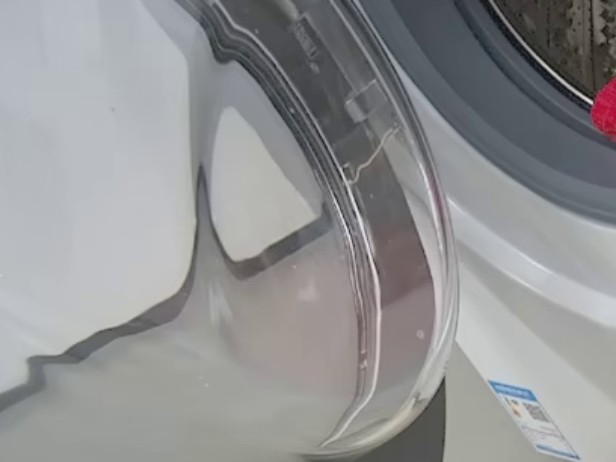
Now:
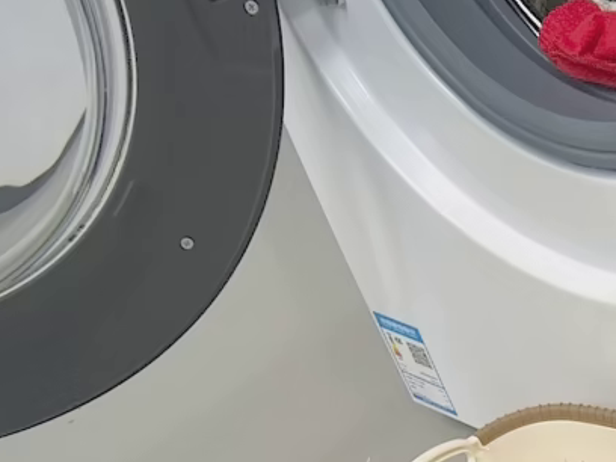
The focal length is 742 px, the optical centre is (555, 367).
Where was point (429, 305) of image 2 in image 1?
[538, 370]
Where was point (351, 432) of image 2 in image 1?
out of view
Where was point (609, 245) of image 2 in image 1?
out of view
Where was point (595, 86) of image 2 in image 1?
out of view
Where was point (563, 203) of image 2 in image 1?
out of view
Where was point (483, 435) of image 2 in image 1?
out of view
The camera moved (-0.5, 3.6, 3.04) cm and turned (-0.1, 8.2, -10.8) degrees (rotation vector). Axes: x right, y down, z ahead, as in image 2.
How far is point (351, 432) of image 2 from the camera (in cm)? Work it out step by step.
In image 1: out of view, so can't triangulate
Depth by eye ≈ 74.5 cm
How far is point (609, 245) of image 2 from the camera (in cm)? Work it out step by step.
In image 1: out of view, so can't triangulate
Depth by eye ≈ 44.8 cm
